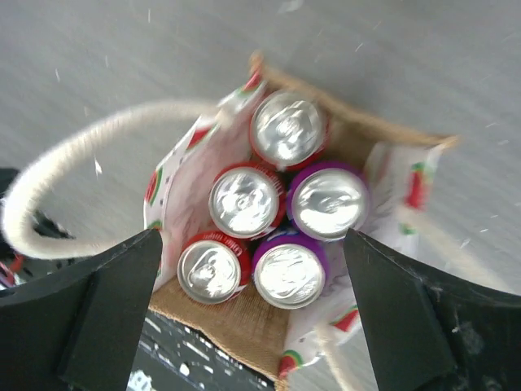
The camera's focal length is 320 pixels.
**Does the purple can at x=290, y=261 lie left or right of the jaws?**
Right.

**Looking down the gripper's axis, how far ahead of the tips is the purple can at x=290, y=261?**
1.7 inches.

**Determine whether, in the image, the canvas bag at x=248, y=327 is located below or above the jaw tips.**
Below.

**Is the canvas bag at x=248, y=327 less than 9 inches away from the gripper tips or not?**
Yes.

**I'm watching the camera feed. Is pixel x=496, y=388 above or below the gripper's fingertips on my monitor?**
Below.

